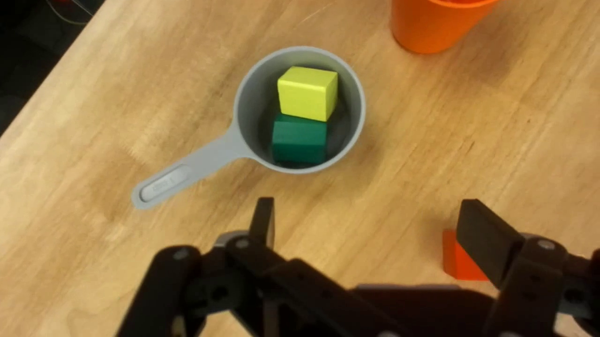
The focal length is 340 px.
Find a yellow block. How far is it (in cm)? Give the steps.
Position in the image: (307, 85)
Opposite edges: (277, 88), (337, 98)
Span in the image = sqrt((337 - 277)^2 + (98 - 88)^2) = 61 px
Actual span ≈ 4.4 cm
Depth = focal length * actual span / span in the image = 340 * 4.4 / 61 = 24.5 cm
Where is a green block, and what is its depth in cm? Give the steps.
Position in the image: (298, 132)
Opposite edges: (272, 137), (325, 140)
Span in the image = sqrt((325 - 272)^2 + (140 - 137)^2) = 53 px
Actual span ≈ 3.7 cm
Depth = focal length * actual span / span in the image = 340 * 3.7 / 53 = 23.7 cm
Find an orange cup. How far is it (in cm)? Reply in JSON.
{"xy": [432, 22], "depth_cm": 22.0}
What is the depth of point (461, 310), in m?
0.09
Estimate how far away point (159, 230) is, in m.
0.28
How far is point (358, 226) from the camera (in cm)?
26.8
